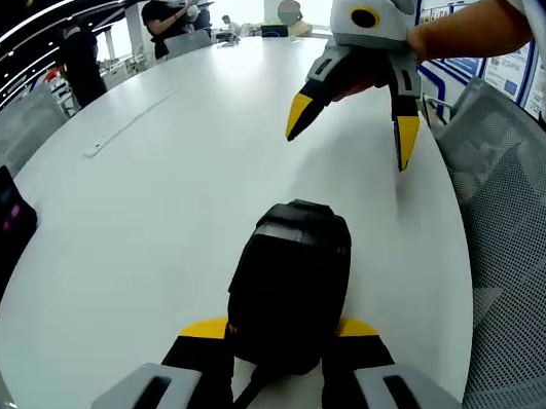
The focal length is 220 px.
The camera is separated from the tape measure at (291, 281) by 75 millimetres.
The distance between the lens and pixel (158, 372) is 50 millimetres.
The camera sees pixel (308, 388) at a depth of 102 millimetres.
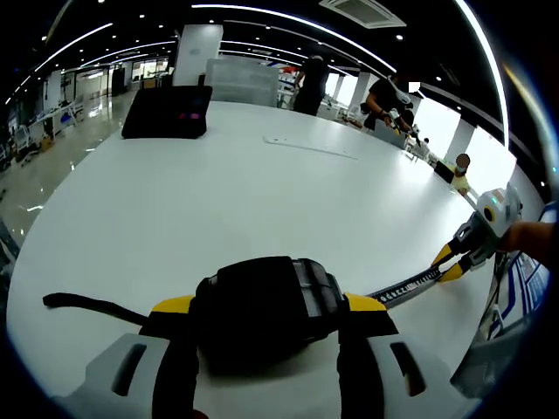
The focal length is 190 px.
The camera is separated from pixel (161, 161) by 286 millimetres.
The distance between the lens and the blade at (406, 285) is 177 millimetres.
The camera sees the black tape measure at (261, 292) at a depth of 71 millimetres.
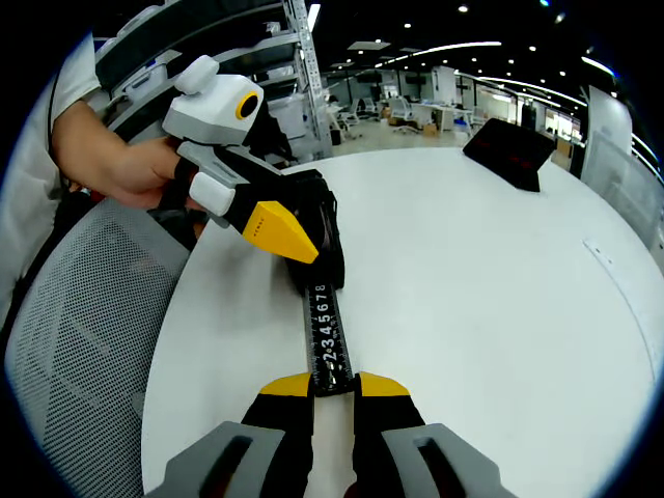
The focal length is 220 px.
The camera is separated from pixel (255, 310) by 173 millimetres.
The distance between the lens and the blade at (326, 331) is 136 millimetres.
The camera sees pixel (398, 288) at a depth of 171 millimetres.
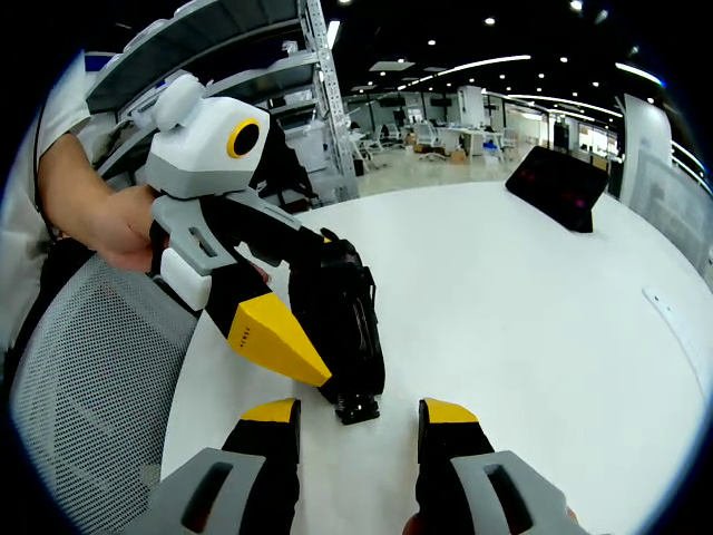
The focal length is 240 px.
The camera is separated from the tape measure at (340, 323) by 127 millimetres.
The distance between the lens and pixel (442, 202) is 377 millimetres.
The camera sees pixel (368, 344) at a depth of 131 millimetres.
